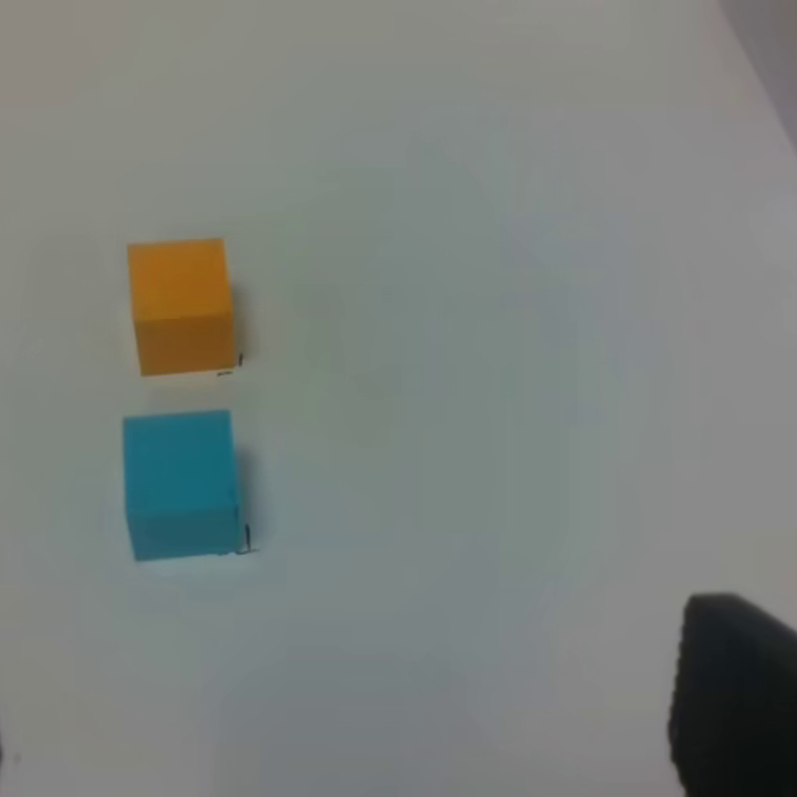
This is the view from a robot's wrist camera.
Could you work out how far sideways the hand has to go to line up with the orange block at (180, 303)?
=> Approximately 4.5 cm left.
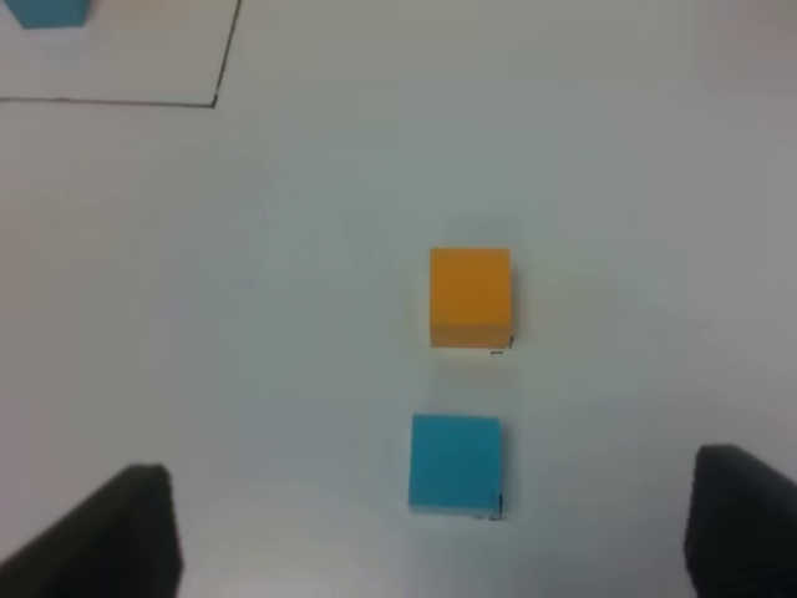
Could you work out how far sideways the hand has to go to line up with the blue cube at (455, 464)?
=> Approximately 2.3 cm right.
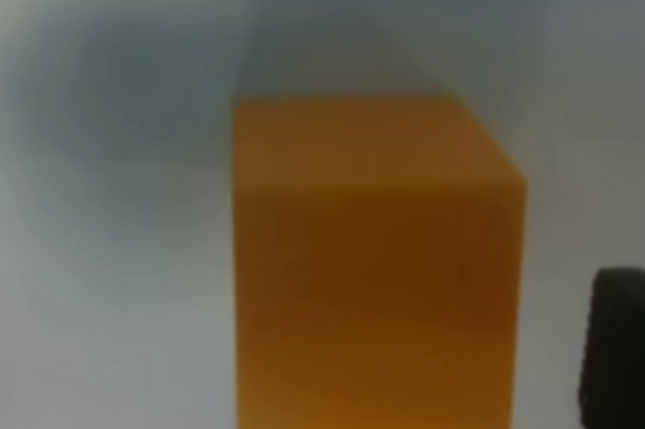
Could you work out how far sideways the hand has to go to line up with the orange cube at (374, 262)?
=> Approximately 1.4 cm right.
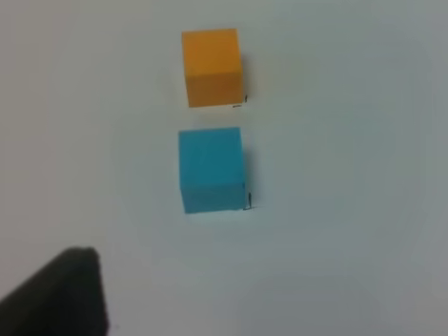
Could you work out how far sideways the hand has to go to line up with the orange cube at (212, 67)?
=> Approximately 4.5 cm left.
